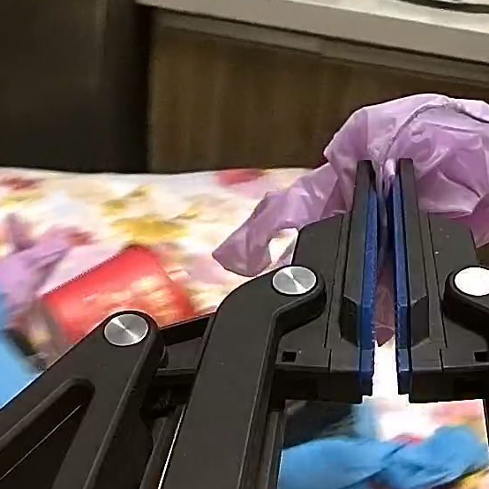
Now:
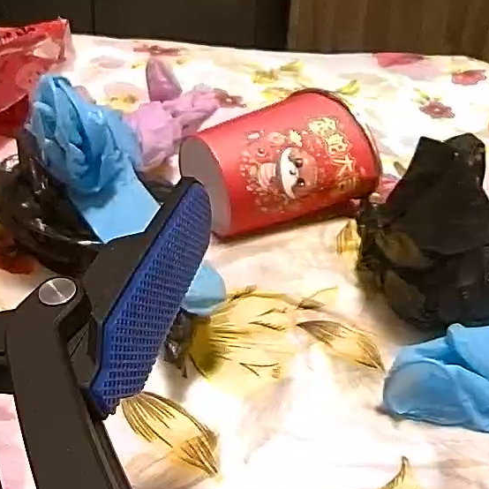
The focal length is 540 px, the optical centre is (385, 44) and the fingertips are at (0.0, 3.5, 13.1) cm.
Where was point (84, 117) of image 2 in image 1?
out of view
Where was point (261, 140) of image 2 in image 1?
[93, 302]
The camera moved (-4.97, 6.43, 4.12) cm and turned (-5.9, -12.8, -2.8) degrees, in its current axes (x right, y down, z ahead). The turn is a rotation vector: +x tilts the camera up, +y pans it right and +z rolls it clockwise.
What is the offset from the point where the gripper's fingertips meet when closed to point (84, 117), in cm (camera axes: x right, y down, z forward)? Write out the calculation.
Match in image 1: out of view, so can't triangulate
Estimated depth ~ 17.5 cm
Right of the camera ~ -11.1 cm
Down from the camera ~ 2.7 cm
Offset = (right, down, depth) - fingertips = (-11.1, 2.7, 17.5) - (0.0, 3.5, 13.1) = (-11.1, -0.8, 4.4) cm
Is that point where the fingertips would close? no
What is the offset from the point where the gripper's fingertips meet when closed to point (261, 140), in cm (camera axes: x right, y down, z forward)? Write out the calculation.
Match in image 1: (93, 302)
Lens distortion: too large to triangulate
Estimated depth ~ 24.7 cm
Right of the camera ~ -5.9 cm
Down from the camera ~ 4.5 cm
Offset = (right, down, depth) - fingertips = (-5.9, 4.5, 24.7) - (0.0, 3.5, 13.1) = (-5.9, 1.0, 11.6) cm
Is that point where the fingertips would close? no
